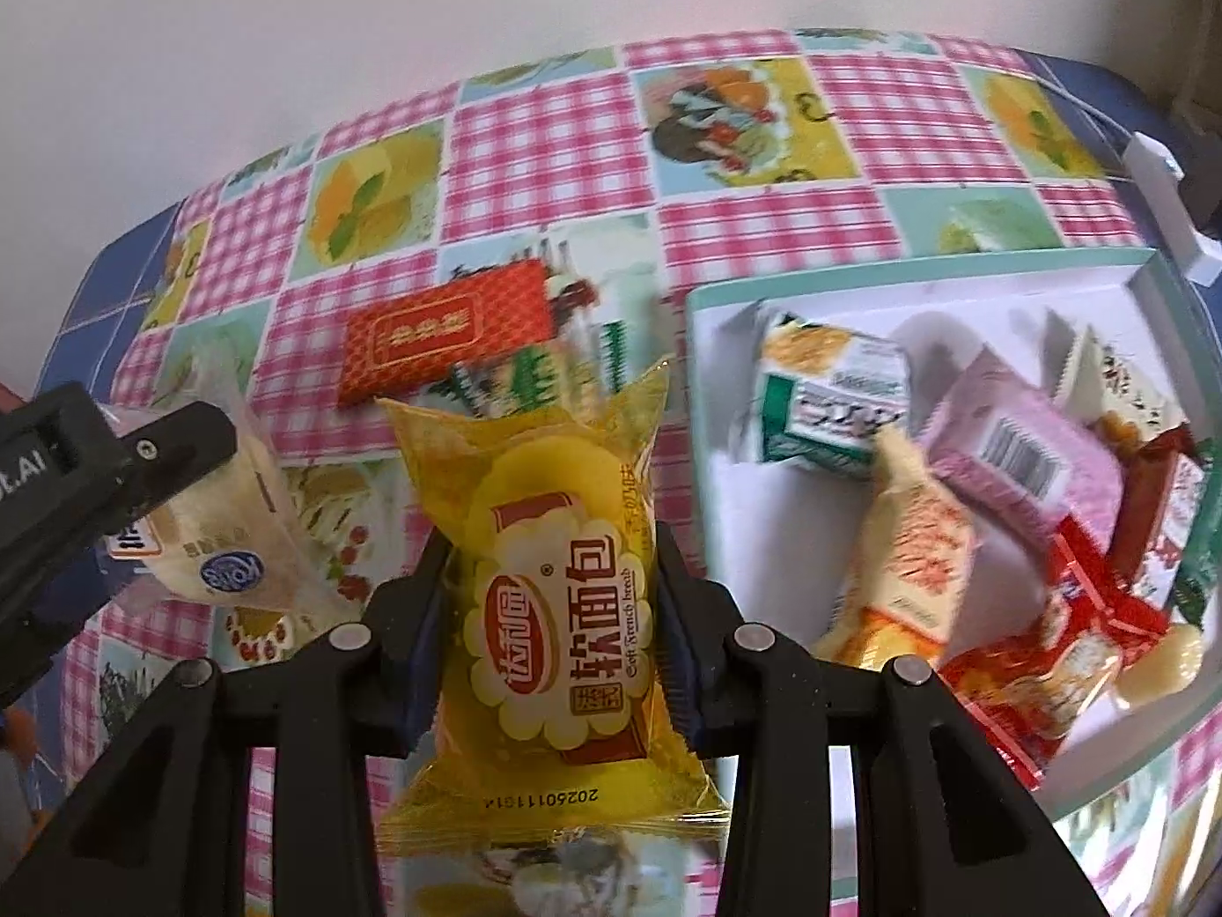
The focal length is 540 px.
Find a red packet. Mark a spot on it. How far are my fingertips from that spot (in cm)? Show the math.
Where the fingertips would meet: pixel (548, 541), depth ~ 12.9 cm
Red packet: pixel (448, 332), depth ~ 25.7 cm
Ahead = object depth - fingertip depth = 25.7 - 12.9 = 12.8 cm
Right of the fingertips ~ -4.7 cm
Down from the fingertips ~ -6.5 cm
Total distance = sqrt(ahead**2 + right**2 + down**2) = sqrt(12.8**2 + (-4.7)**2 + (-6.5)**2) = 15.1 cm
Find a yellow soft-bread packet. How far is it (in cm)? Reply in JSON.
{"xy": [554, 592], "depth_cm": 8.5}
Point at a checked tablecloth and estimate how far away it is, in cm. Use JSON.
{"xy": [554, 151], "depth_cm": 30.6}
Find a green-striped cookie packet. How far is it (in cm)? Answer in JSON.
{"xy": [536, 380], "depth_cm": 21.9}
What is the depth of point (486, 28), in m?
0.331
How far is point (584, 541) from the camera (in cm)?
8.8
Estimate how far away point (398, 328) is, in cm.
26.8
